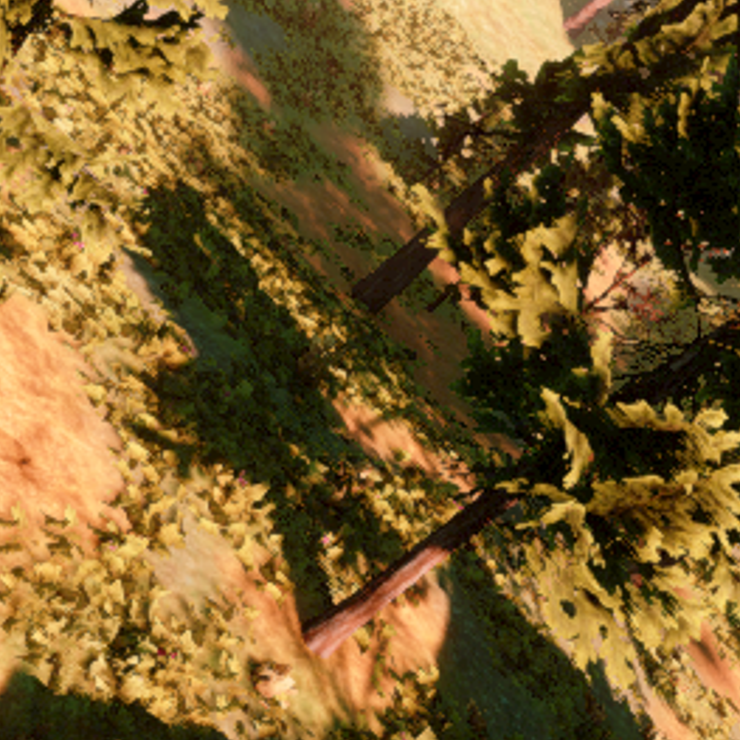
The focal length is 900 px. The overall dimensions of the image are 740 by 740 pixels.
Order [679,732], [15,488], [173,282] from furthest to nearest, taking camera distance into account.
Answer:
[679,732] → [173,282] → [15,488]

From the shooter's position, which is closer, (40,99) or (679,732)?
(40,99)

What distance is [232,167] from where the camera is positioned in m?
19.8

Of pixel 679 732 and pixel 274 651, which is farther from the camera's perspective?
pixel 679 732

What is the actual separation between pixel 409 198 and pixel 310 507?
1725 cm

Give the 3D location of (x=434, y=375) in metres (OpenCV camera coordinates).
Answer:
(1.27, 0.17, 19.26)

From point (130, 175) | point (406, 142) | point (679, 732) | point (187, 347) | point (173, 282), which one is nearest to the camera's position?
point (187, 347)

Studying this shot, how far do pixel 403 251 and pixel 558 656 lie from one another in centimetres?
920

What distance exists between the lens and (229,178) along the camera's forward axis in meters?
19.0

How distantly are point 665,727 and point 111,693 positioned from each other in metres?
10.6

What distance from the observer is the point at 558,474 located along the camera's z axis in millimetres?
7367

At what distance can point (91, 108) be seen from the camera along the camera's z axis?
15363 millimetres

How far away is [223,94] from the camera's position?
22.3 meters

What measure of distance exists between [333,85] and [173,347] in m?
18.5

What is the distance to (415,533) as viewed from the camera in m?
12.8

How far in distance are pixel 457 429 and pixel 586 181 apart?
14024mm

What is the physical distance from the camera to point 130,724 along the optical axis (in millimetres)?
7019

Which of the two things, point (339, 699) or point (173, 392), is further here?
point (173, 392)

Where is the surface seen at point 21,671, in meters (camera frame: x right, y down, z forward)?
(-2.70, 2.32, 6.59)

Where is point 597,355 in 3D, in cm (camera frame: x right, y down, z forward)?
(164, -8, 685)

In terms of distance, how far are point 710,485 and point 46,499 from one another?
220 inches

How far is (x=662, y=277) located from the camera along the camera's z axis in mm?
37333

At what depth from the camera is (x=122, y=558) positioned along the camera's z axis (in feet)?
26.6
